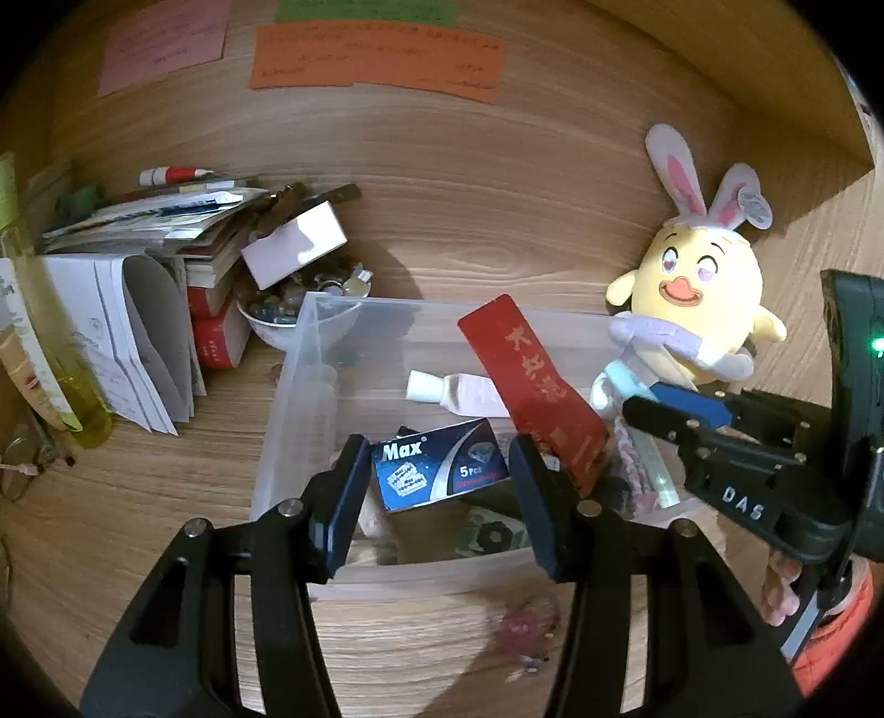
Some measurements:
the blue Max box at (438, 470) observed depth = 0.12m
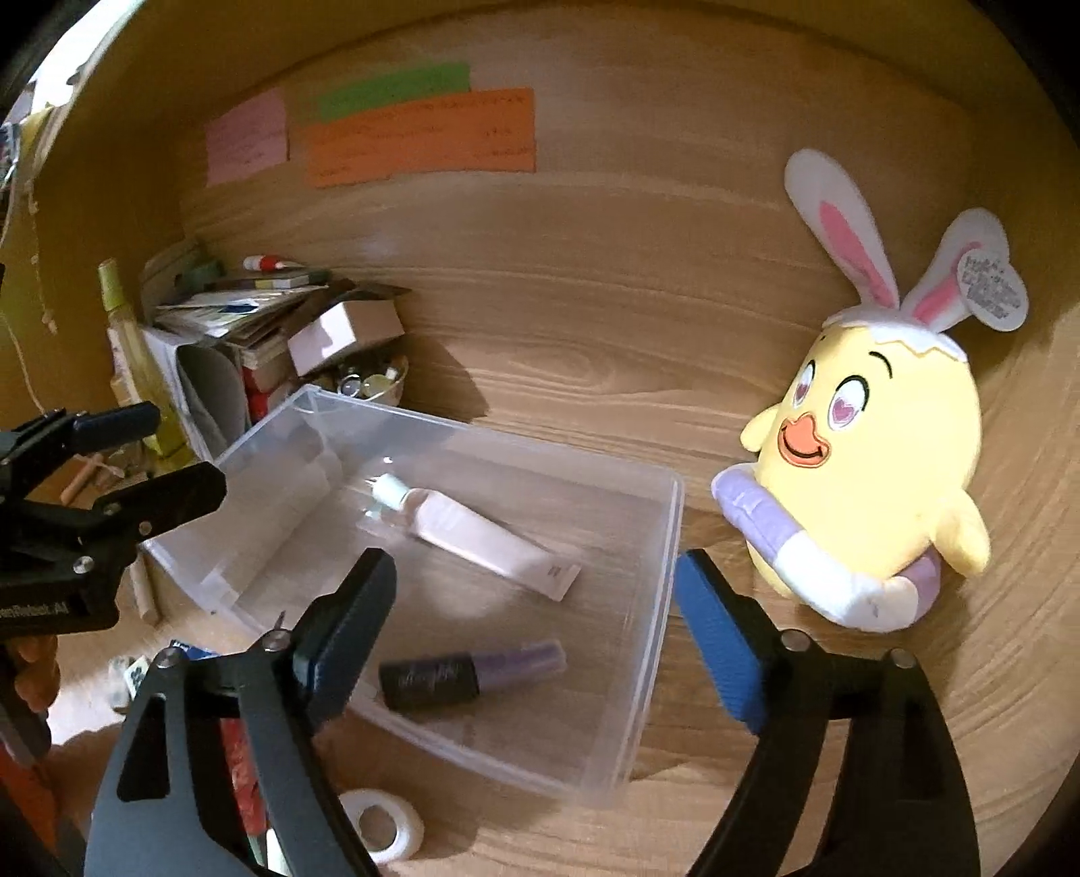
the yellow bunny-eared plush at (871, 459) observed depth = 0.15m
